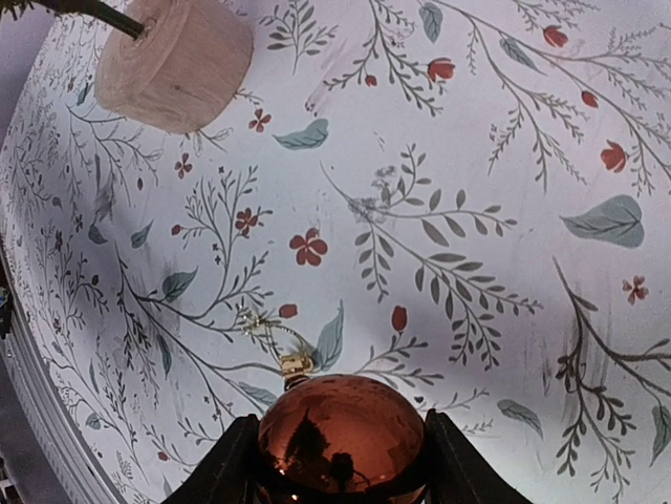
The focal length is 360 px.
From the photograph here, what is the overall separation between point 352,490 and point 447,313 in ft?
0.258

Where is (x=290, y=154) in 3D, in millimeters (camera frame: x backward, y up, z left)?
(-157, 43, 21)

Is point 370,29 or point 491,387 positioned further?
point 370,29

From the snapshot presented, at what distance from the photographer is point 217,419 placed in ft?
0.556

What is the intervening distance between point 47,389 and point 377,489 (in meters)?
0.384

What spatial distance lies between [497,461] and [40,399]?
43.8 centimetres

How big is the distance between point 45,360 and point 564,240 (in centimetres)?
42.6

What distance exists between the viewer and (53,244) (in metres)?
0.257

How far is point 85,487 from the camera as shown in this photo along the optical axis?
244 millimetres

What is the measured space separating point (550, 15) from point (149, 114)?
0.192 meters

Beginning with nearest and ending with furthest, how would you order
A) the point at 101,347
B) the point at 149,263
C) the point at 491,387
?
1. the point at 491,387
2. the point at 149,263
3. the point at 101,347

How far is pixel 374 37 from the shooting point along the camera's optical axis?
0.142 metres

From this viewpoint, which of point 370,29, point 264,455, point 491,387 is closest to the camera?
point 264,455

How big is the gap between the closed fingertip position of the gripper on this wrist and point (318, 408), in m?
0.025

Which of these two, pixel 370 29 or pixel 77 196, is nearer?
pixel 370 29

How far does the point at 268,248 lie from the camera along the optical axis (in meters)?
0.159

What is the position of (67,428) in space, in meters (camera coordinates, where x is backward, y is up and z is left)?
(-0.251, -0.176, 0.265)

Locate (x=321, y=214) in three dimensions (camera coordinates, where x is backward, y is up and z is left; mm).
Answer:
(-149, 15, 7)

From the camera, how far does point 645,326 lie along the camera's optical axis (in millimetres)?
96

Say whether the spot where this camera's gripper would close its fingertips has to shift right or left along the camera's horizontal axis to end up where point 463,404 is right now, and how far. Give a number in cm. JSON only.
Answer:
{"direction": "right", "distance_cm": 4.7}

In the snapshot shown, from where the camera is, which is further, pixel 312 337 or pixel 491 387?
pixel 312 337

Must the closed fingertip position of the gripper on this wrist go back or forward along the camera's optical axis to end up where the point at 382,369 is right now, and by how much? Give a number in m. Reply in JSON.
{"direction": "forward", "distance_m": 0.043}

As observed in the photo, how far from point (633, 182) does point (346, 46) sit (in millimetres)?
135

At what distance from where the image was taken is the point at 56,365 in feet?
0.839

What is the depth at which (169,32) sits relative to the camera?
0.129 m

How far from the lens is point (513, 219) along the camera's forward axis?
0.390 feet

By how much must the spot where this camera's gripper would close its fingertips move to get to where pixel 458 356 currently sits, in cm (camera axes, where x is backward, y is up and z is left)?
(-3.2, 1.3, -4.4)
